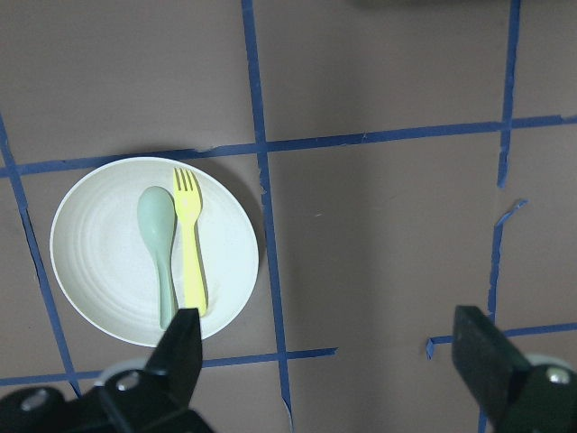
Measured point to point, the surface at (298, 392) and the surface at (168, 55) are thirty-nine centimetres apart.
The camera is separated from the surface at (141, 217) by forty-one centimetres.
From where the picture was taken, the surface at (298, 392) is about forty-nine centimetres away.
